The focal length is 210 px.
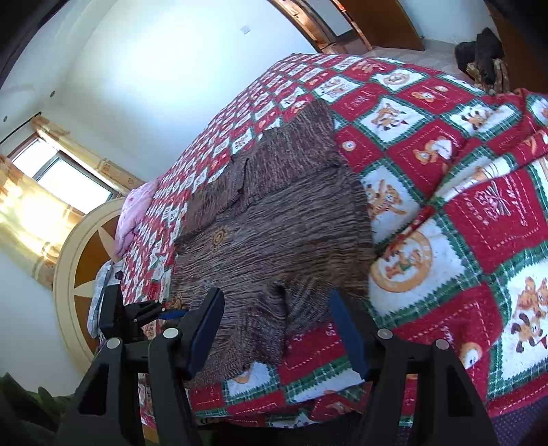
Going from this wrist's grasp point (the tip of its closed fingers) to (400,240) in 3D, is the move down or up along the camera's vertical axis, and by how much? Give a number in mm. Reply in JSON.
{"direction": "up", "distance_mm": 33}

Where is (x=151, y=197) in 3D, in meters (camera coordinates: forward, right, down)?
(1.445, -0.991, -0.308)

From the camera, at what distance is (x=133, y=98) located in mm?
1656

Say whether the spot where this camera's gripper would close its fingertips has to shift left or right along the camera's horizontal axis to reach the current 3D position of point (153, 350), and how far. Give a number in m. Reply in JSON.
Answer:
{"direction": "left", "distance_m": 0.046}

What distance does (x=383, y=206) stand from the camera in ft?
0.622

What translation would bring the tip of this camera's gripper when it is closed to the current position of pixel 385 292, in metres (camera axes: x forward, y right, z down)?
(0.002, 0.076, 0.003)

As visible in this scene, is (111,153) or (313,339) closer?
(313,339)

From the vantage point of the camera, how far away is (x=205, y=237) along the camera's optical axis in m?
0.406

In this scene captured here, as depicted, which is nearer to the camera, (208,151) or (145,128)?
(208,151)

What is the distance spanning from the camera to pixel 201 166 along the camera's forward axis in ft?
2.299

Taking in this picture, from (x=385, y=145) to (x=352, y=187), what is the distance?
0.232ft

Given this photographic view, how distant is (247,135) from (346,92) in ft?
1.056

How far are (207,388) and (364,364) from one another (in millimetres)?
249

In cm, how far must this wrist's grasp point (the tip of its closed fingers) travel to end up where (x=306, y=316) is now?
5.4

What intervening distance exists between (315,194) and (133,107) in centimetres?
274.2

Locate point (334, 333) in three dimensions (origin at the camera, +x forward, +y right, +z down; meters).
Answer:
(0.144, 0.044, 0.073)

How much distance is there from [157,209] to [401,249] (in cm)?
119.5

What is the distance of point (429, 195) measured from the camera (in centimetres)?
15.9

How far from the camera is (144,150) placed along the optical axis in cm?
217.5

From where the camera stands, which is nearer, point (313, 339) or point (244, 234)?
point (313, 339)

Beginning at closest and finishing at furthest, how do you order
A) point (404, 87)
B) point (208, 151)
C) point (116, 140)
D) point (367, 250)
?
point (367, 250), point (404, 87), point (208, 151), point (116, 140)

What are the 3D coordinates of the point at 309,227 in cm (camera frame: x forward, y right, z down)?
(24.0, 3.8, -1.0)

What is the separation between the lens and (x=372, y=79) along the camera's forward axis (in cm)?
28.0

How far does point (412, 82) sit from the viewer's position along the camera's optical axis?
21.4cm

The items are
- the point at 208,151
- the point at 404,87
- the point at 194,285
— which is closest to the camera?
the point at 404,87

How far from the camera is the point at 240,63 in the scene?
169.3cm

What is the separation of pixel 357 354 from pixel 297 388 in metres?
0.108
